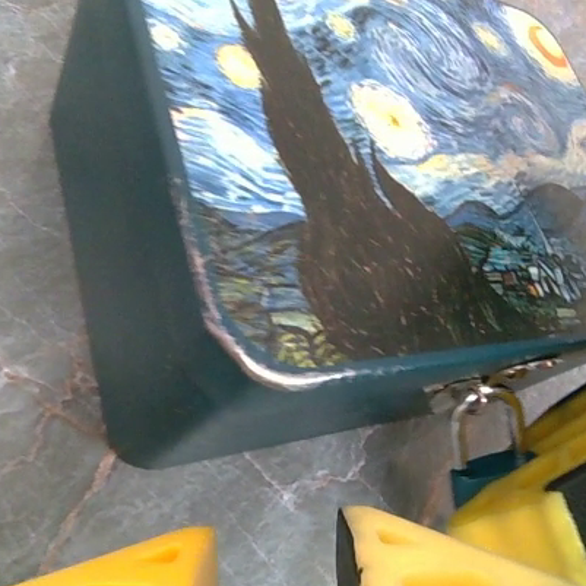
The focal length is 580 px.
> Align with the padlock at (472, 474): left or right?
Right.
> Along the gripper's forward direction, how far do the fingertips have left to the padlock at (472, 474)?
Roughly 0.064 meters.
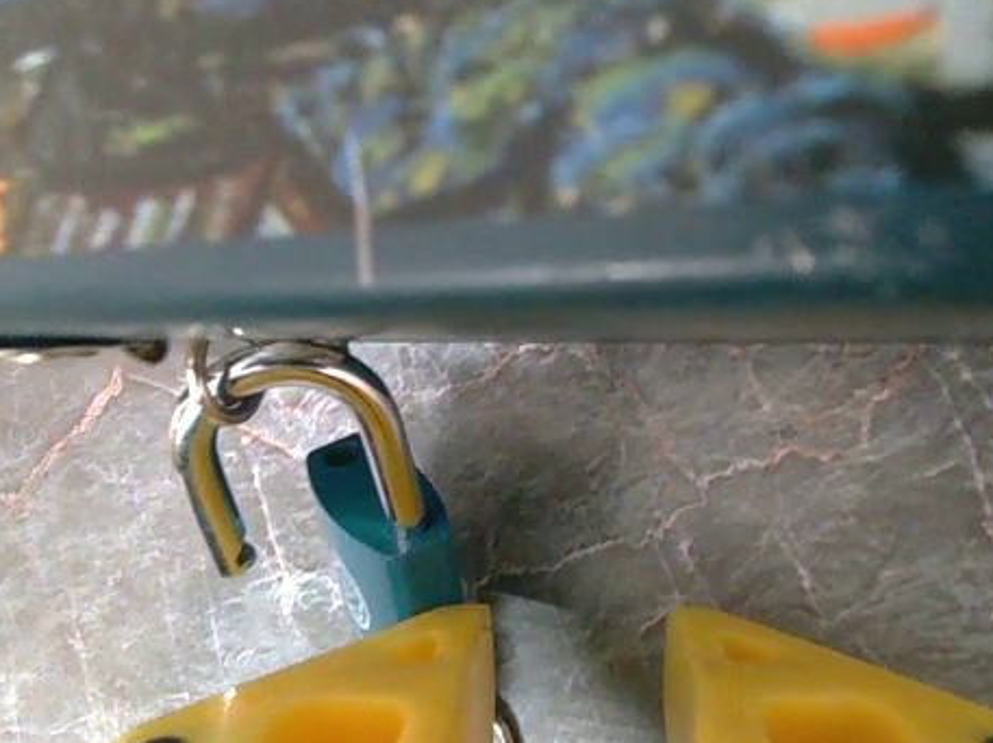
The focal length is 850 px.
> Align with the padlock at (400, 572): left or right?
Left.
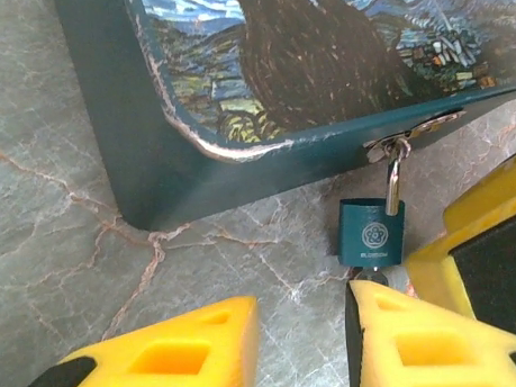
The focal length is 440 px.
> Align with the small teal padlock at (370, 222): left or right?
Right.
